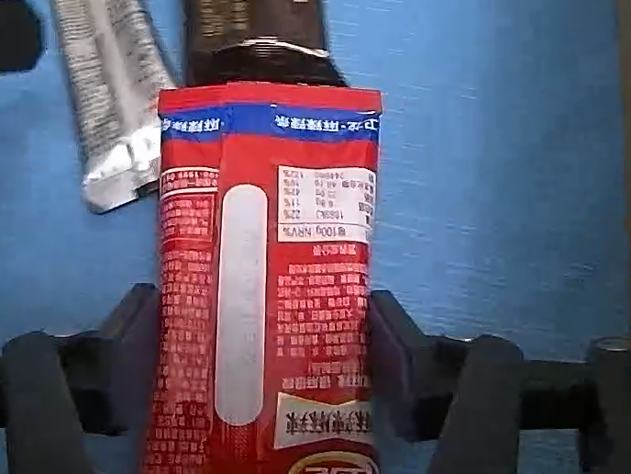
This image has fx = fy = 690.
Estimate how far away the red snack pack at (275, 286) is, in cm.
15.1
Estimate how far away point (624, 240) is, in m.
0.179
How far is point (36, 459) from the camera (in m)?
0.064
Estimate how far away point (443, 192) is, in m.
0.195
